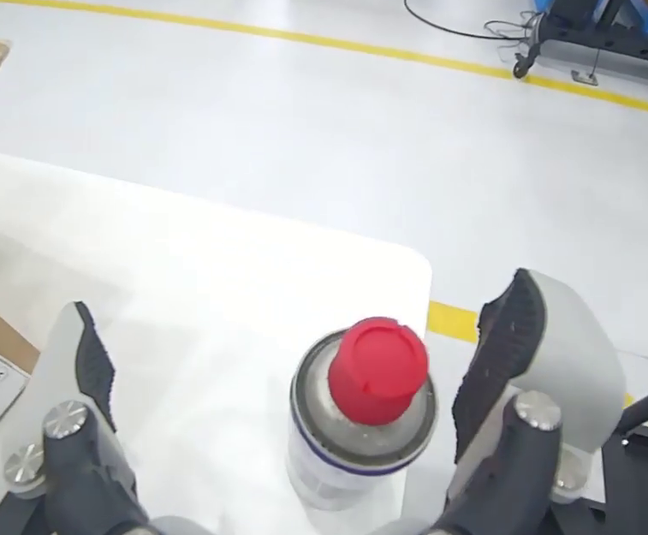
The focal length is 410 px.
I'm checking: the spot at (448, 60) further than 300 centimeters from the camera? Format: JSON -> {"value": false}
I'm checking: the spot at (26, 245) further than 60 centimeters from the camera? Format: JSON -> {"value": false}
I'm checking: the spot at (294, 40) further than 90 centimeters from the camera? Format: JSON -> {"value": true}
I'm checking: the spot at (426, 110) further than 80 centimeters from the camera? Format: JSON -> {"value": true}
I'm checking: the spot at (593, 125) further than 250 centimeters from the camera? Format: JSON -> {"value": false}
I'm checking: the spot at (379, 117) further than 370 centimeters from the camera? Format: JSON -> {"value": false}
